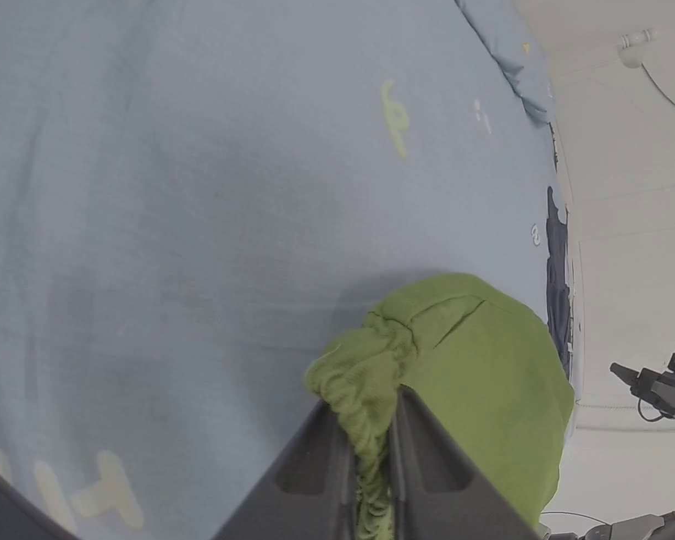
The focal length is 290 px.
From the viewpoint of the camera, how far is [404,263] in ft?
0.517

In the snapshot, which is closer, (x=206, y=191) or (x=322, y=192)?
(x=206, y=191)

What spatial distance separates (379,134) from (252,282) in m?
0.109

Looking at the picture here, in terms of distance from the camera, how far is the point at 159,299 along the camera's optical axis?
0.260ft

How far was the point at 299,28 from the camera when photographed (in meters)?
0.113

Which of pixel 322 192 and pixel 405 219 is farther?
pixel 405 219

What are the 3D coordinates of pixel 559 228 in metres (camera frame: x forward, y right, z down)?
(0.583, 0.555, -0.093)

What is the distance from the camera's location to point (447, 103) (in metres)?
0.216

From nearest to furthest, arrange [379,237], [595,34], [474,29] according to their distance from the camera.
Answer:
1. [379,237]
2. [474,29]
3. [595,34]

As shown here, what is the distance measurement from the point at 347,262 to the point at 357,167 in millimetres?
48

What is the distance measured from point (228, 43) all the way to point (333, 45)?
0.065 meters

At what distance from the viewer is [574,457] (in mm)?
631

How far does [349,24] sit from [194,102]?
0.120 m

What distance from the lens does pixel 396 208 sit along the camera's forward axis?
0.508 feet

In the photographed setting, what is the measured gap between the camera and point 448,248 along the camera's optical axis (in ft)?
0.633

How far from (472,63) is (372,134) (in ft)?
0.950

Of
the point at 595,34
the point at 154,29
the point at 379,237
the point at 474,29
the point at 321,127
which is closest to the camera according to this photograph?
the point at 154,29

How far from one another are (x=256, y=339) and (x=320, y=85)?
4.59 inches

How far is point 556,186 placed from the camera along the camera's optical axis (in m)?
0.687

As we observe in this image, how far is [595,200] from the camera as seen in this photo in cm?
69.2

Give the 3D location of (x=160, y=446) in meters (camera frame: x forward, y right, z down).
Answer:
(0.075, -0.055, 0.055)

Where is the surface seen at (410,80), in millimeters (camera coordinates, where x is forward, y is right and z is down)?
(178, 51, -139)

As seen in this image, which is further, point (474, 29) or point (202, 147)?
point (474, 29)
